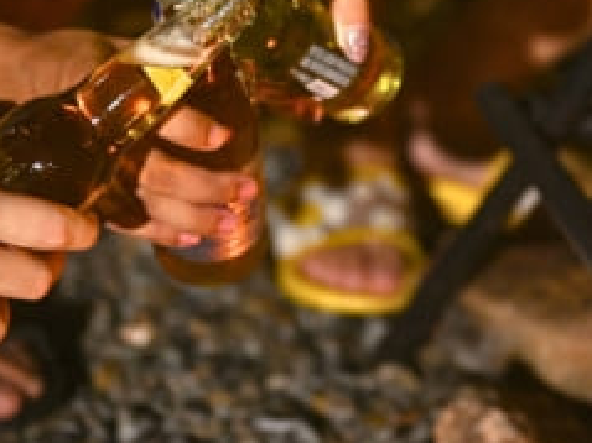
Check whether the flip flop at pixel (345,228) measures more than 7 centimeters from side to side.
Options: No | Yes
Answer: Yes
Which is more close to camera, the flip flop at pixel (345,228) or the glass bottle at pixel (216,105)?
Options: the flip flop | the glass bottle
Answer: the glass bottle
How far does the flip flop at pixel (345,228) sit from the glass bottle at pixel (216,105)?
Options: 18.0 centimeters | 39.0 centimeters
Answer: 39.0 centimeters
